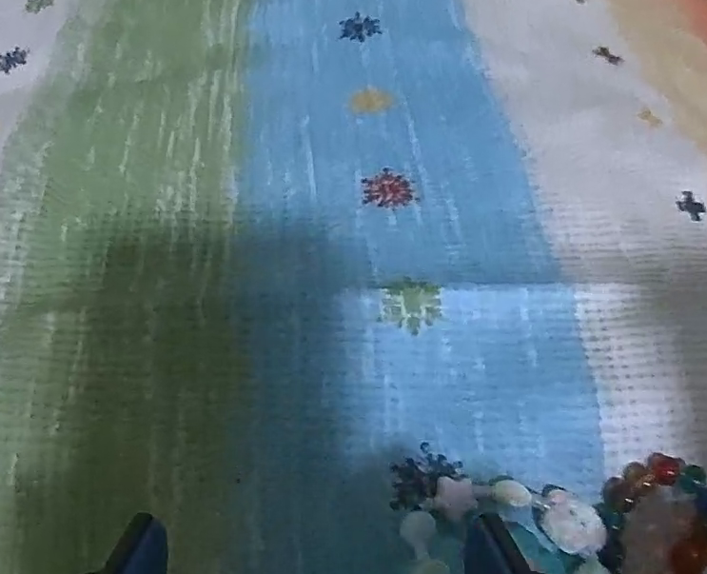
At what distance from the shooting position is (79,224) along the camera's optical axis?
0.205 m

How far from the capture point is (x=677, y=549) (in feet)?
0.501

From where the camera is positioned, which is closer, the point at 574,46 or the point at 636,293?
the point at 636,293

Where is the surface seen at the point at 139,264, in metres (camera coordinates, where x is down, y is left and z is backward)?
(-0.010, 0.075, -0.197)

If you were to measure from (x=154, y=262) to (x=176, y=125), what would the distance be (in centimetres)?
7.3

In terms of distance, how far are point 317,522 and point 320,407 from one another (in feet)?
0.114

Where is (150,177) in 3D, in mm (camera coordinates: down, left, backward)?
(-45, 79, -220)

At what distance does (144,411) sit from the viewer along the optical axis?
167 mm

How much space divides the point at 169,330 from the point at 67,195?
81mm

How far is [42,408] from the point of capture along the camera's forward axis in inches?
6.39

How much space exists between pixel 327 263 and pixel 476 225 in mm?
59

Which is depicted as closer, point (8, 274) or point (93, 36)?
point (8, 274)

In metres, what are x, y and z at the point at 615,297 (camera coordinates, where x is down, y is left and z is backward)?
(0.001, -0.096, -0.201)

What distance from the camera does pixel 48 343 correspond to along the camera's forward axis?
0.576 feet

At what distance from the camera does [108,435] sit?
0.527 feet

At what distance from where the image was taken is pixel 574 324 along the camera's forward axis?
194mm

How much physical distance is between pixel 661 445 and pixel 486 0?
0.874ft

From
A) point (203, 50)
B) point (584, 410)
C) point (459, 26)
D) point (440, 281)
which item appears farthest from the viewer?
point (459, 26)

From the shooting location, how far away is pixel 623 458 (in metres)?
0.169

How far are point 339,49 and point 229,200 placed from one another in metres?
0.110

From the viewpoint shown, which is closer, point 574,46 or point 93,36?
point 93,36

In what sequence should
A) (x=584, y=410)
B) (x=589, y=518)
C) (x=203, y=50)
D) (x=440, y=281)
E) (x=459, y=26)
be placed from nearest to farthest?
(x=589, y=518)
(x=584, y=410)
(x=440, y=281)
(x=203, y=50)
(x=459, y=26)

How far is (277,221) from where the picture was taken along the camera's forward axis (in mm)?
212
